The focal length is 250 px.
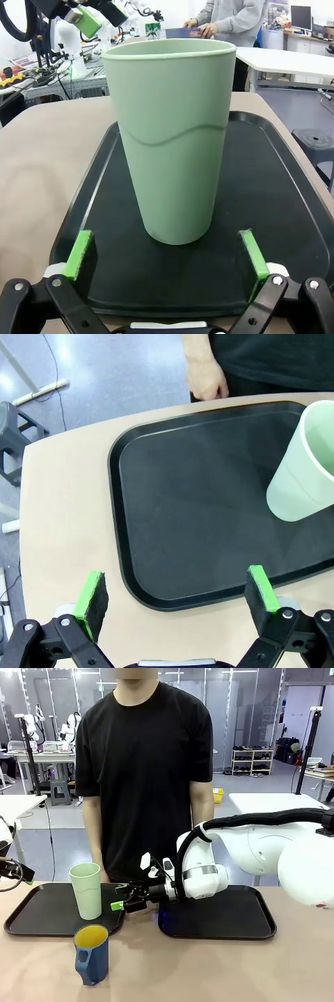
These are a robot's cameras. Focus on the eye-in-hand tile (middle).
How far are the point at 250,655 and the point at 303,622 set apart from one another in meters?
0.035

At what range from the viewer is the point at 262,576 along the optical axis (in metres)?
0.121

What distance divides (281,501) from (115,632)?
269 millimetres

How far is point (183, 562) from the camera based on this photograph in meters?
0.315

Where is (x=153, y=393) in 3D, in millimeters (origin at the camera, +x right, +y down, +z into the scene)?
(-87, -659, 1450)

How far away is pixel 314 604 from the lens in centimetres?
27.9

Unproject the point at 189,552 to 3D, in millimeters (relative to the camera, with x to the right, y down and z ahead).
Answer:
(29, 66, 318)

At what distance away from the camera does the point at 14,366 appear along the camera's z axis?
1307mm

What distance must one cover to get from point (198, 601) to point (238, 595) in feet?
0.166

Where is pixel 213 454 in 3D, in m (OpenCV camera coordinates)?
(0.067, -0.067, 0.354)

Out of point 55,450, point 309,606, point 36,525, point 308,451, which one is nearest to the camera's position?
point 308,451

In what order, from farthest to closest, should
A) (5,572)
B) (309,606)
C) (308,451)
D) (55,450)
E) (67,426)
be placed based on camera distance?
1. (67,426)
2. (5,572)
3. (55,450)
4. (309,606)
5. (308,451)

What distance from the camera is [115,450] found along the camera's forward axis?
36.4 centimetres

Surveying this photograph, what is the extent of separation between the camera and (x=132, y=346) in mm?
1618

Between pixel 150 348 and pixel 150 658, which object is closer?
pixel 150 658

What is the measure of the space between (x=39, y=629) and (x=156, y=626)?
241 mm

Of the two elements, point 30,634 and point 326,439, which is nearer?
point 30,634

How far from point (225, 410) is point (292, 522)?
19.5 centimetres

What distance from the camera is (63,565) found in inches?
13.18

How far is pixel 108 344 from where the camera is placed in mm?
1666

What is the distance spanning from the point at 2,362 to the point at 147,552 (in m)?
2.753

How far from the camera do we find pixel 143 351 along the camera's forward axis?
5.195 ft
